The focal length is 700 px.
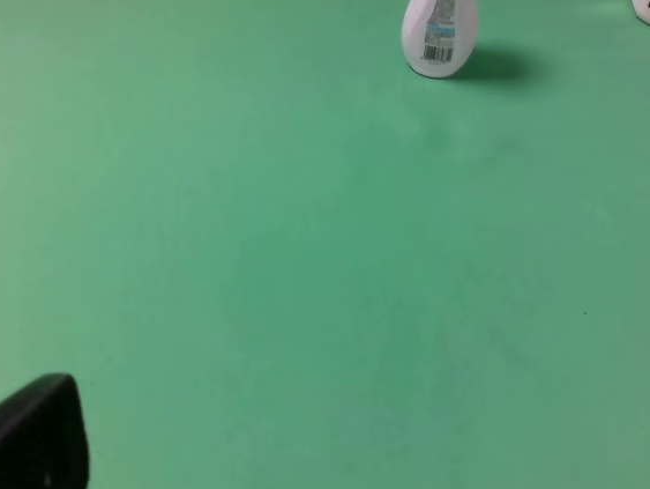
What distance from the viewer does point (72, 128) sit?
452 millimetres

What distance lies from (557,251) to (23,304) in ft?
0.981

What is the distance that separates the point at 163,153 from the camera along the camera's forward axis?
44.3cm

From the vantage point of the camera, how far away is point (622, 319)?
0.384m

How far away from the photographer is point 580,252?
0.407 metres

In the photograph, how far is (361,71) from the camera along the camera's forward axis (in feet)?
1.588

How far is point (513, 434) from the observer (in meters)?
0.349

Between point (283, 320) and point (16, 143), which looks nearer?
point (283, 320)

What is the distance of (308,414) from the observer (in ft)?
1.159

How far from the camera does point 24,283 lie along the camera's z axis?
0.392 m

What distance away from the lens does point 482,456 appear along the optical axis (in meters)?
0.343

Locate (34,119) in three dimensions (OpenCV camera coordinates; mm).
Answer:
(-186, -80, 456)

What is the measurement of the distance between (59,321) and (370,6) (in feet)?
1.022

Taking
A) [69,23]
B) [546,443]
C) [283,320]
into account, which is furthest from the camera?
[69,23]

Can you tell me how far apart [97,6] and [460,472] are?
15.86 inches

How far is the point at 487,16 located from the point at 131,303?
0.327 meters

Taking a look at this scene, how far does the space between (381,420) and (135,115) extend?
252mm

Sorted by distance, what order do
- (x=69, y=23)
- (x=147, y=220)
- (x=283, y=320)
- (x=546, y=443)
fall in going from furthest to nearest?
(x=69, y=23)
(x=147, y=220)
(x=283, y=320)
(x=546, y=443)

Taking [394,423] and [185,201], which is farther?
[185,201]

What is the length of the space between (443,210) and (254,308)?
0.128 metres

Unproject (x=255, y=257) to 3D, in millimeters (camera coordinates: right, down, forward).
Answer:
(-40, 7, 402)

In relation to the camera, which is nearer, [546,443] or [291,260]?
[546,443]

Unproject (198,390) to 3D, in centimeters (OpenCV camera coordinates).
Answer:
(-6.4, 7.4, 36.0)
